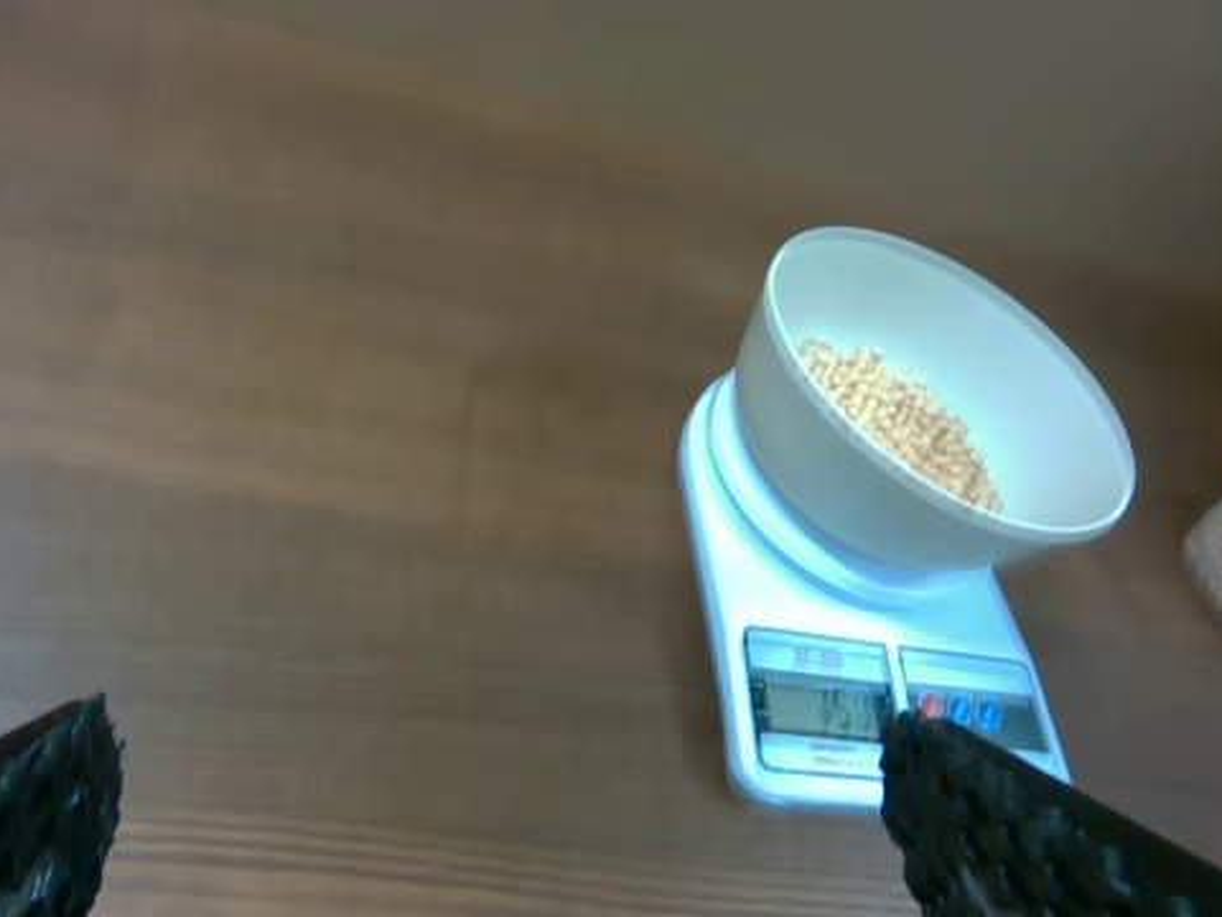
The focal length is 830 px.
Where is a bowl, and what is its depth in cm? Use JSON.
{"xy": [861, 291], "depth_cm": 40.3}
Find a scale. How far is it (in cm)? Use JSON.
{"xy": [856, 640], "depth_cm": 33.8}
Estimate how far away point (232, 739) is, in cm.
26.5
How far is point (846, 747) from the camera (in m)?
0.311
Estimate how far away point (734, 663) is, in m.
0.317
